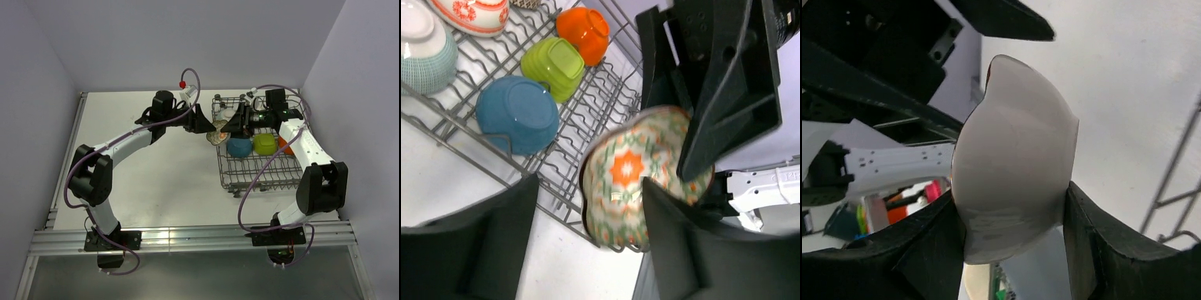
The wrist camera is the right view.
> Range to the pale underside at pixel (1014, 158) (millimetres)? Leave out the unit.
121
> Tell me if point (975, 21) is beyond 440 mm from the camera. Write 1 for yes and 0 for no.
0
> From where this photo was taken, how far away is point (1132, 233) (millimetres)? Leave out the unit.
81
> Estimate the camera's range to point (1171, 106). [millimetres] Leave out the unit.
308
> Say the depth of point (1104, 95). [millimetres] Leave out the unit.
400
